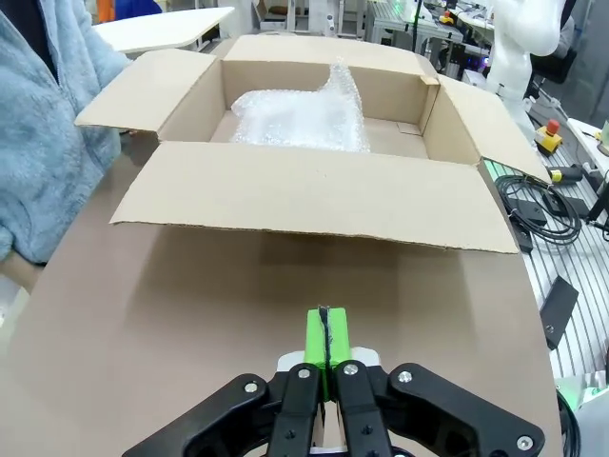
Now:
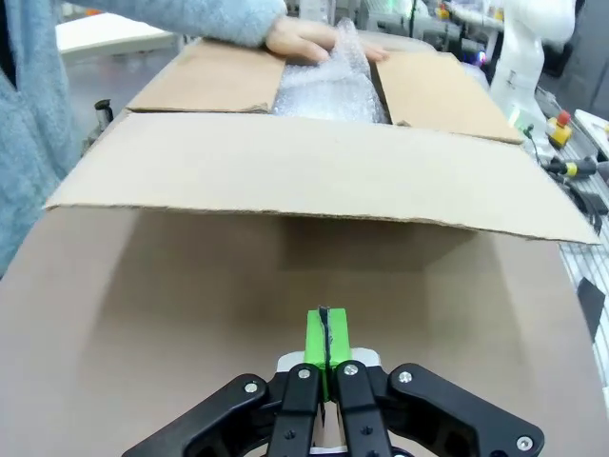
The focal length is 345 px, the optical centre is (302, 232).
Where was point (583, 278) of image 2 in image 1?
[558, 277]
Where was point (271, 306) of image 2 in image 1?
[271, 294]
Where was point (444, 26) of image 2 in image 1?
[447, 33]
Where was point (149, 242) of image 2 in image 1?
[174, 244]
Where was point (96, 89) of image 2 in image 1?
hidden
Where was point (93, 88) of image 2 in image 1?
hidden
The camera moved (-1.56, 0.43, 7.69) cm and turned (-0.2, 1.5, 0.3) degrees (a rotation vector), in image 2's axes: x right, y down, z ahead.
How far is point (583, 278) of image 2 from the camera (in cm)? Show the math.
In image 1: (558, 277)
Lens distortion: too large to triangulate
Depth by eye ~ 45.3 cm
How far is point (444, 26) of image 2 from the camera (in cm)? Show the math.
In image 1: (447, 33)
Lens distortion: too large to triangulate
Depth by eye ~ 184.0 cm
